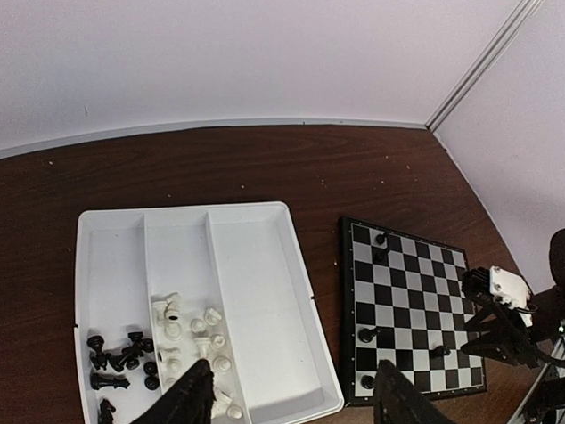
Which is closer to where the photo was taken from, pixel [77, 243] or the white tray at [257, 292]?
Pixel [77, 243].
Which is closer to where the photo was taken from, pixel [169, 228] or pixel [104, 272]?
Pixel [104, 272].
Which is closer to where the photo was taken from, pixel [191, 293] or pixel [322, 105]?
Pixel [191, 293].
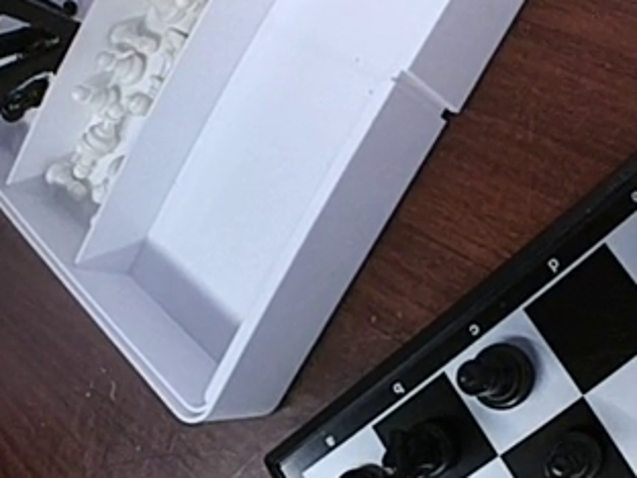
Which is closer to where the photo was taken from, pixel [544, 86] or pixel [123, 109]?
Pixel [544, 86].
Which is closer to where the photo was taken from, pixel [439, 66] or pixel [568, 450]?
Pixel [568, 450].
Which is closer to where the photo was taken from, pixel [213, 217] or pixel [448, 229]?
Pixel [448, 229].
